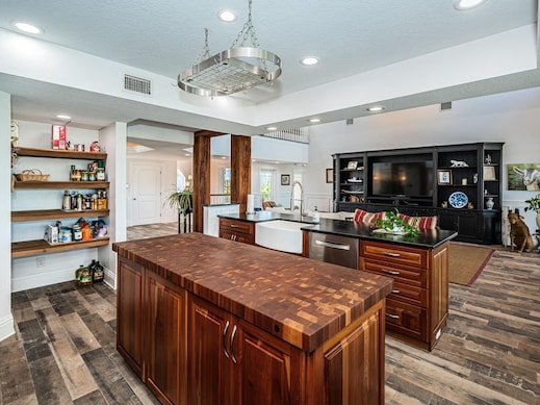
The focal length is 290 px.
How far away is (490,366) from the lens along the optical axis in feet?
7.30

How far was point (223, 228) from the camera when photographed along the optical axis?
454 centimetres

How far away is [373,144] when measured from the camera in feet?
28.8

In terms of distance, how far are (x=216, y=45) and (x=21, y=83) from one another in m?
1.68

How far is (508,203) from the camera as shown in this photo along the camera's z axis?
656cm

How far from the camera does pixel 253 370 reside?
3.87 ft

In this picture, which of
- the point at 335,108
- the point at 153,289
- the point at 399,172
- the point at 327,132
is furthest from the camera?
the point at 327,132

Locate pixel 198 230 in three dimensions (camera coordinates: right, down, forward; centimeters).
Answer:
(-150, 58, 616)

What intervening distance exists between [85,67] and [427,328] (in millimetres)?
3747

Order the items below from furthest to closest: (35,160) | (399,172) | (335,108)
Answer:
(399,172)
(35,160)
(335,108)

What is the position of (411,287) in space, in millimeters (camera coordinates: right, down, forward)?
(1209, 724, 2462)

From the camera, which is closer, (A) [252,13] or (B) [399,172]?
(A) [252,13]

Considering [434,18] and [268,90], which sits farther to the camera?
[268,90]

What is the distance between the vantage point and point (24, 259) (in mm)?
3977

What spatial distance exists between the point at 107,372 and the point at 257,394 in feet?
5.50

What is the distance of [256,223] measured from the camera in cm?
395

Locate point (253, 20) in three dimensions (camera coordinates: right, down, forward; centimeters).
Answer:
(-12, -133, 211)

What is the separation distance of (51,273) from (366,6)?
4.93 metres

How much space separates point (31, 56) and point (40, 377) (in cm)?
248

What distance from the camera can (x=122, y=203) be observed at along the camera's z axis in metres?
4.11

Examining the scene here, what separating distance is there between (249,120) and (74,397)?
3.49m

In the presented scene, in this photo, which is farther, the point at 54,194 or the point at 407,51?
the point at 54,194

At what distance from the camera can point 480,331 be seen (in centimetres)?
275
